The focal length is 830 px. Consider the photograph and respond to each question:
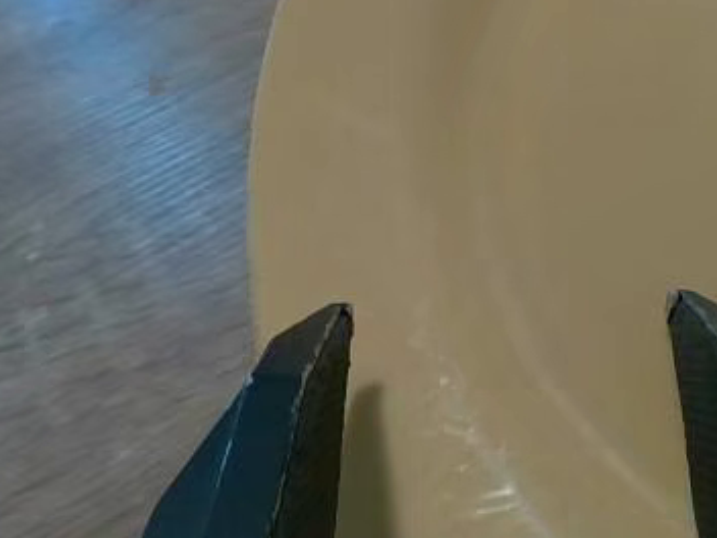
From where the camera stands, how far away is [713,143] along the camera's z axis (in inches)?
4.56

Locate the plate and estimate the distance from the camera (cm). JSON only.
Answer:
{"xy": [701, 43], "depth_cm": 12.0}

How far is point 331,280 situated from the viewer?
0.401ft

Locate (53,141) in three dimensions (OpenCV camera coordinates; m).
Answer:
(-0.078, -0.033, 0.222)

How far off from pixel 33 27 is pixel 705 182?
0.735ft

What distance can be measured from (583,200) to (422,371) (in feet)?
0.11

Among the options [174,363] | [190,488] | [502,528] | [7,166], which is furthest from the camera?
[7,166]

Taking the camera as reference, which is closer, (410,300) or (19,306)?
(410,300)

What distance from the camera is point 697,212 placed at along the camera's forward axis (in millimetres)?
114

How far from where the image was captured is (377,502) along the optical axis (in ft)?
0.36

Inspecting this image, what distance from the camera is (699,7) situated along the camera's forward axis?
0.12 metres

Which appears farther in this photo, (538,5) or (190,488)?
(538,5)

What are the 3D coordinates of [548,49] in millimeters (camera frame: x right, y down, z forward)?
(30, -34, 125)

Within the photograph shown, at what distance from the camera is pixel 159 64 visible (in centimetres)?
23.9

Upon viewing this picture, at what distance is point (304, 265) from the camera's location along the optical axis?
0.12 m

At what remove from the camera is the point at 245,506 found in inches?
2.93

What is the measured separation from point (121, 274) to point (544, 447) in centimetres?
10.9

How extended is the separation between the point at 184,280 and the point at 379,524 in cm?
8.8
